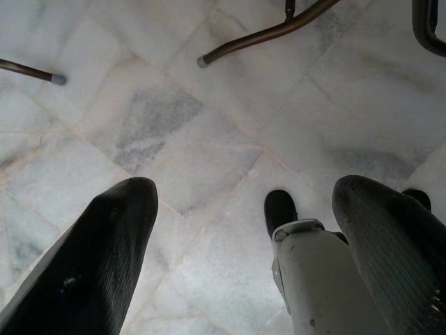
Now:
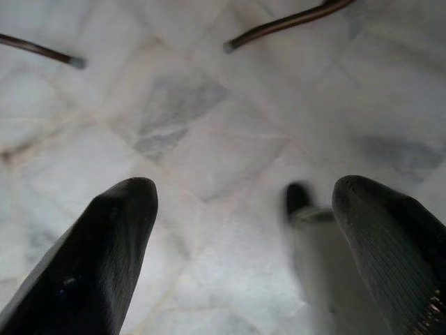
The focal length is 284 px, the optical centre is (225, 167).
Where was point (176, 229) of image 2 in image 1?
[155, 240]
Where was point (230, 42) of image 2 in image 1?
[204, 57]
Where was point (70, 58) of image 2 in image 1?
[51, 76]
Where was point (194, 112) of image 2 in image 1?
[170, 126]
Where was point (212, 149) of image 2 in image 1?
[188, 162]
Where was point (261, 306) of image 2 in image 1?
[238, 315]
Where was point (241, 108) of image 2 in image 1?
[216, 121]
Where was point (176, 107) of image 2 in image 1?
[153, 121]
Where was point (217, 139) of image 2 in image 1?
[193, 152]
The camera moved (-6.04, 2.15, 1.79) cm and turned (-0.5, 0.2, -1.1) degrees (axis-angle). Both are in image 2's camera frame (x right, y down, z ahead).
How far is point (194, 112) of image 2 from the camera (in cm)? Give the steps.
In image 1: (170, 126)
Lens distortion: small
Corrected for the turn = (170, 126) rotated by (0.5, -0.2, 1.1) degrees = (170, 122)
Parallax in x = 170 - 194 = -24 px
Pixels from centre = 170 - 225 = -55 px
Depth = (focal length · move right - pixels from centre · move ahead) / parallax = (284 · (-6.04) - (-55) · 1.79) / (-24) = (-1715.36 - (-98.45)) / (-24) = -1616.91 / (-24) = 67.4 cm
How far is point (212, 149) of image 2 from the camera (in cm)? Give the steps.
In image 1: (188, 162)
Lens distortion: small
Corrected for the turn = (188, 162) rotated by (0.5, -0.2, 1.1) degrees = (187, 159)
Parallax in x = 187 - 212 = -25 px
Pixels from centre = 187 - 225 = -38 px
Depth = (focal length · move right - pixels from centre · move ahead) / parallax = (284 · (-6.04) - (-38) · 1.79) / (-25) = (-1715.36 - (-68.02)) / (-25) = -1647.34 / (-25) = 65.9 cm
